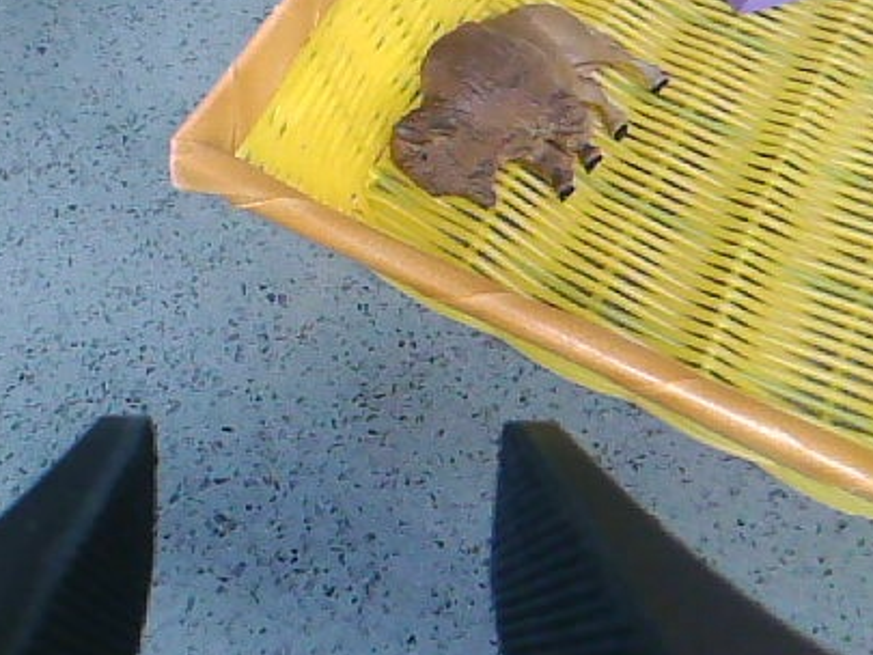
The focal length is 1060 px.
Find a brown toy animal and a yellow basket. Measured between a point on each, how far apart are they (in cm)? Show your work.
Brown toy animal: at (509, 82), depth ~ 31.5 cm
Yellow basket: at (768, 272), depth ~ 31.5 cm
Offset across the image ~ 9.5 cm
Depth offset = 31.5 - 31.5 = 0.0 cm
Distance = sqrt(offset across the image**2 + depth offset**2) = sqrt(9.5**2 + 0.0**2) = 9.5 cm
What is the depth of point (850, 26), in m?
0.369
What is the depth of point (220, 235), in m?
0.328
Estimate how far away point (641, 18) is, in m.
0.369
